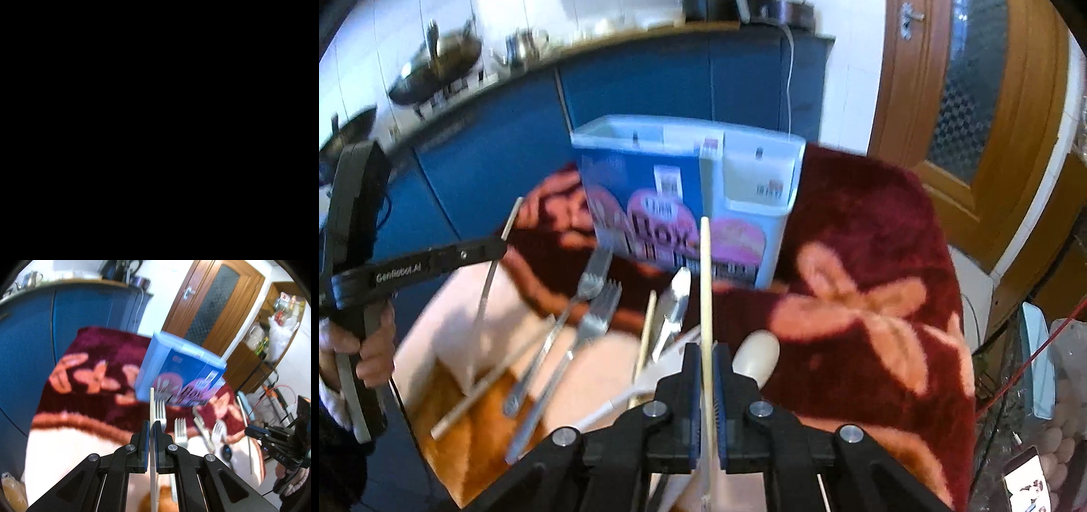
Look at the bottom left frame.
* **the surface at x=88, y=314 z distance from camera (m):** 0.494
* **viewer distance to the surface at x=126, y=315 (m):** 0.944
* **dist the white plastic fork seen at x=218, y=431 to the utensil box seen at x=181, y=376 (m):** 0.148
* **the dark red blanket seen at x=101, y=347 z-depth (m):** 0.296
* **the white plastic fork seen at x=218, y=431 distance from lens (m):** 0.220
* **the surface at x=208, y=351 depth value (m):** 1.382
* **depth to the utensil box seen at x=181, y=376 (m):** 0.188
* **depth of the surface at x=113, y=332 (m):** 0.379
